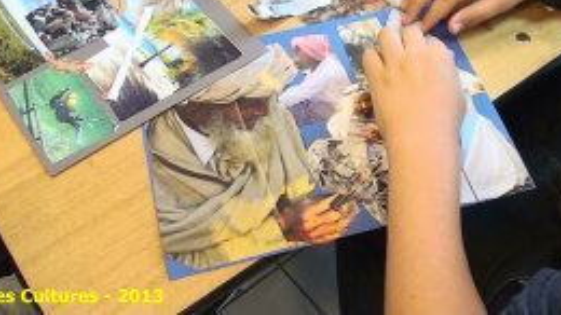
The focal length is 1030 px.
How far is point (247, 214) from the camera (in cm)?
96.1
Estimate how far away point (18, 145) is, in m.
1.01
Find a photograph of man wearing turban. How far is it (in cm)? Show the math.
Position in the image: (238, 173)
Opposite edges: (231, 76), (244, 257)
Span in the image = √((244 - 231)² + (257 - 76)²) = 181 px
Real span ≈ 17.5 cm
Distance from the camera = focal length × real span / span in the image = 1030 × 17.5 / 181 = 99.6 cm
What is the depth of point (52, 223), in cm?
96.2
